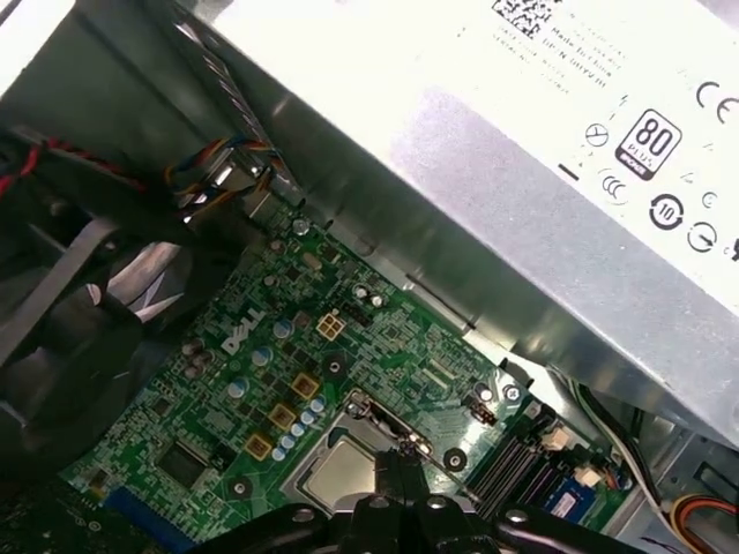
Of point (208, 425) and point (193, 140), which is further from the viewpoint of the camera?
point (208, 425)

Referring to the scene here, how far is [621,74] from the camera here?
0.085m

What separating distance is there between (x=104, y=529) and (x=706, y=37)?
0.259 m

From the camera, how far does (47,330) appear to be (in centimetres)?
11.0

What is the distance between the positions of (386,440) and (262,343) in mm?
76

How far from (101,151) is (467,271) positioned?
102 millimetres

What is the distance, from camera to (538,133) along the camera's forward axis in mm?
85

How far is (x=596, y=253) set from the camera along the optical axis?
0.085 meters

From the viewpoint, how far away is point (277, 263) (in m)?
0.225

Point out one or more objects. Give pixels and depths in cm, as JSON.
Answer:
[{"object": "grey power-supply box", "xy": [554, 151], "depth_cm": 8.5}, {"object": "cpu", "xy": [343, 471], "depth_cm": 21.8}]

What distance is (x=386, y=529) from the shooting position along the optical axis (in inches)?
3.65

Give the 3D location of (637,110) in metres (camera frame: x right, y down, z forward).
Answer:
(0.051, -0.033, 0.085)

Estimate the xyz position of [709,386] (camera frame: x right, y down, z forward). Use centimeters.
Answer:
(6.4, 2.0, 8.5)

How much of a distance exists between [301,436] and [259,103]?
0.534 feet

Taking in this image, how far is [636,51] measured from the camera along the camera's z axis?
8.6 centimetres

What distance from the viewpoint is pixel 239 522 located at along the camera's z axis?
0.730ft

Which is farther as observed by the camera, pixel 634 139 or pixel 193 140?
pixel 193 140

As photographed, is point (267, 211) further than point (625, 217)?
Yes
